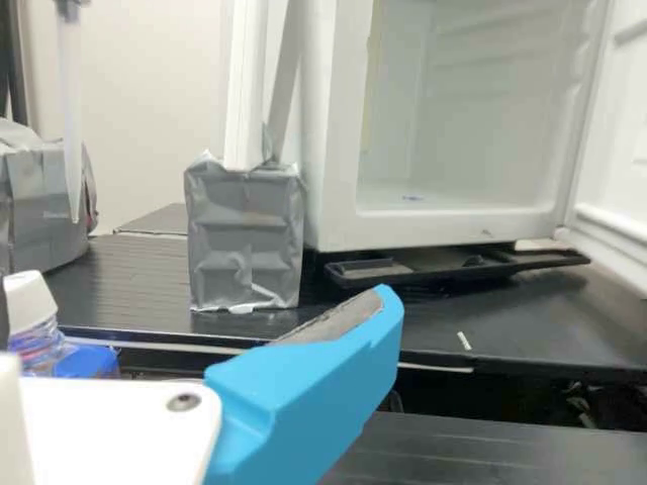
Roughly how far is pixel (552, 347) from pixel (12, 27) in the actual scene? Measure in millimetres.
1384 mm
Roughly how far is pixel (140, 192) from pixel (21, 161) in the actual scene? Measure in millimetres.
846 mm
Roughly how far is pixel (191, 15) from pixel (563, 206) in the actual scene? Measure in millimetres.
973 mm
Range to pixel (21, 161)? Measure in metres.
0.384 m
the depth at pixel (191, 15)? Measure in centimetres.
108.3 cm
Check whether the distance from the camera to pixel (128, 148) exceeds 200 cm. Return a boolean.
false
